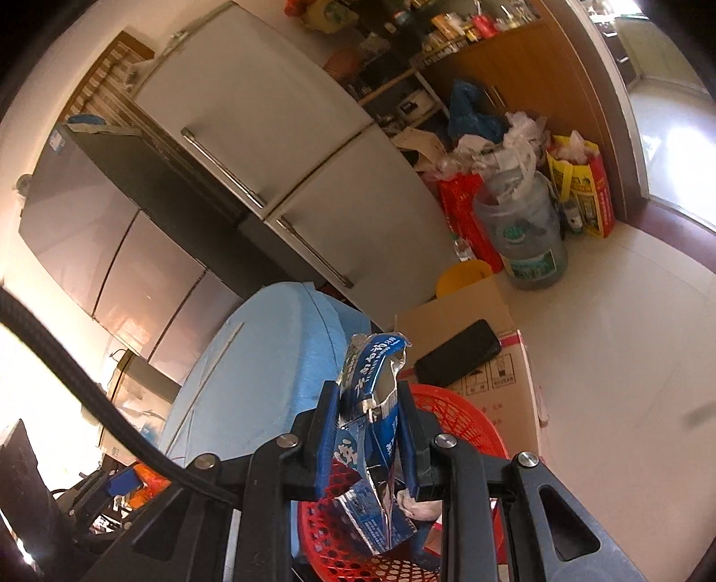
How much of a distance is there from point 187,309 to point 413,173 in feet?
3.168

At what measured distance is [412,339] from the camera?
20.22 inches

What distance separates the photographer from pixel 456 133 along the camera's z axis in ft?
3.362

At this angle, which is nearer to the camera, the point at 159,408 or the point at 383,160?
the point at 383,160

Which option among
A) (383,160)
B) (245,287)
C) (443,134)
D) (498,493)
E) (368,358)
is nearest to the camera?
(498,493)

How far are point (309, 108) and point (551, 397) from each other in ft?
3.681

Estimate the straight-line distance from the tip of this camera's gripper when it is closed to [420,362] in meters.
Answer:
0.347

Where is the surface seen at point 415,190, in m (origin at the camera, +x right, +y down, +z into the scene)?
(0.189, -0.448, 0.909)

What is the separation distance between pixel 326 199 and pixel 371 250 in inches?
9.72

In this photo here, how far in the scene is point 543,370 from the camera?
0.665 metres

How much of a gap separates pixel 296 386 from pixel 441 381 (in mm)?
218

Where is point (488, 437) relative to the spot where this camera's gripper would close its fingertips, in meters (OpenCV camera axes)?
(0.107, 0.068, 0.071)

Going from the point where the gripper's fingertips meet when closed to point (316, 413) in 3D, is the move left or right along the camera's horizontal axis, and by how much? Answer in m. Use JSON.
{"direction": "left", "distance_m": 0.018}

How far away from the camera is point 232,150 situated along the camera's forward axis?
2.243 ft

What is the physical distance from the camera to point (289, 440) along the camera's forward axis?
0.079 metres

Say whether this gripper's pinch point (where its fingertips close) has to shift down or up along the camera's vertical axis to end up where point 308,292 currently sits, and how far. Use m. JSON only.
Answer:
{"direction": "up", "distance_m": 0.080}

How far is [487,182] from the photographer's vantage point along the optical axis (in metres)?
0.792

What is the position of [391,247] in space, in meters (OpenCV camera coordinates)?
(0.108, -0.248, 0.987)

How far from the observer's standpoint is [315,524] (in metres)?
0.254

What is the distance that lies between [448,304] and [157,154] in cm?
164.9

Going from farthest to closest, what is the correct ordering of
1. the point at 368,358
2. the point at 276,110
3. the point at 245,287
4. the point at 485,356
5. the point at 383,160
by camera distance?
the point at 245,287
the point at 383,160
the point at 276,110
the point at 485,356
the point at 368,358

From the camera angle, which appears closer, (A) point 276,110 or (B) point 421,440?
(B) point 421,440

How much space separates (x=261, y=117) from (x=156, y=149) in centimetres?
99.9

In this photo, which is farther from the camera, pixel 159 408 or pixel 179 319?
pixel 159 408

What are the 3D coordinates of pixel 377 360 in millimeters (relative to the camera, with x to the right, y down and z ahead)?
(6, 19, 113)

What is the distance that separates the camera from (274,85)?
24.04 inches

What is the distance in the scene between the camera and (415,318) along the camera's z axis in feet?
1.778
